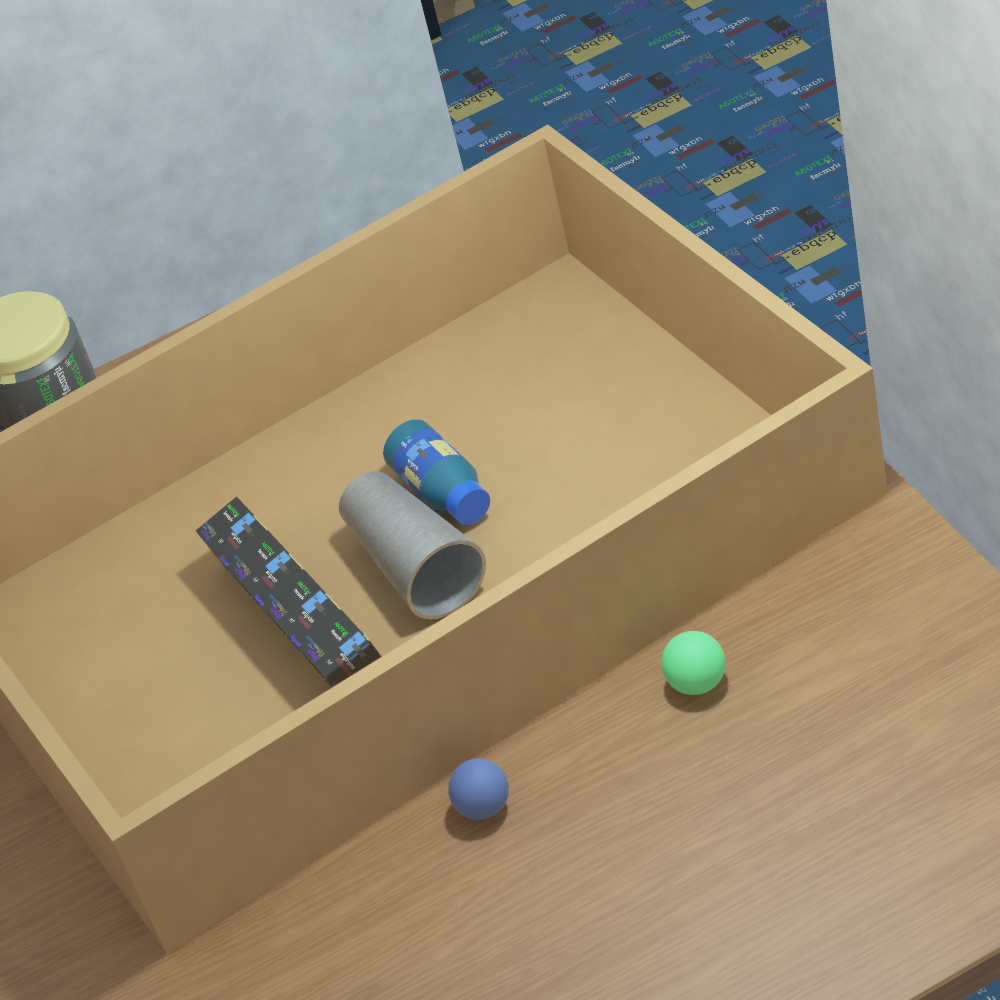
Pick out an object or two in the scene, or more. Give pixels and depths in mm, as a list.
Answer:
- bottle [436, 471]: 1865 mm
- ball [478, 789]: 1660 mm

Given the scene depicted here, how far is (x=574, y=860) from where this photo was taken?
1.649 metres

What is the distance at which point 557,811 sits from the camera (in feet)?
5.511

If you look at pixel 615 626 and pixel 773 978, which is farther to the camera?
pixel 615 626

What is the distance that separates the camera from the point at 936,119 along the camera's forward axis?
7.102 feet

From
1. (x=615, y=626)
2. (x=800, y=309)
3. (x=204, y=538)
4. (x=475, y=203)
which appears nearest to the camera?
(x=615, y=626)

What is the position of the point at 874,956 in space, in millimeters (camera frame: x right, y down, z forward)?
(227, 277, 1554)

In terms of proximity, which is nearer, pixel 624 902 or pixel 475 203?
pixel 624 902

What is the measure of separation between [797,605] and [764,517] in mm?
65

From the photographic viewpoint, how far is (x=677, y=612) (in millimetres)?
1766

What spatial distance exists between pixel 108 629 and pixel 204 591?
75 mm

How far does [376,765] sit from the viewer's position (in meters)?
1.675

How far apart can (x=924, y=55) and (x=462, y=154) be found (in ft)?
3.905

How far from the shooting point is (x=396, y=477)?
1.931m

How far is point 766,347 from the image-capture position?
1.845 m

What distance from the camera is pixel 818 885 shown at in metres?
1.599

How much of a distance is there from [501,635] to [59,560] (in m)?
0.426

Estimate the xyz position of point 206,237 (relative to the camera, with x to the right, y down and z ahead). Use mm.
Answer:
(-282, -252, 2460)
